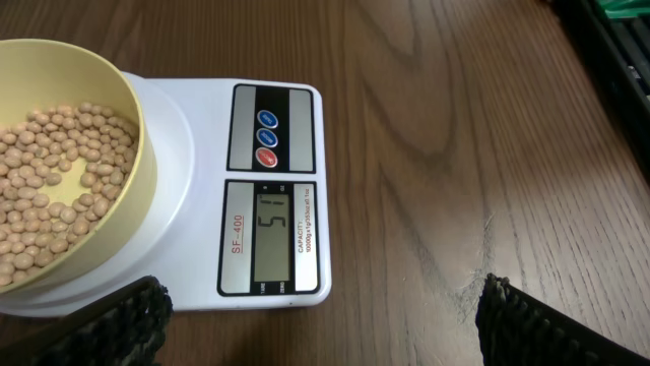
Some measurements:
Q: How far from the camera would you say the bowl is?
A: 178 millimetres.
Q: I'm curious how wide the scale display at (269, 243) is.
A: 54 millimetres.
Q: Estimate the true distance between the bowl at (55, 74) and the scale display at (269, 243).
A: 149 millimetres.
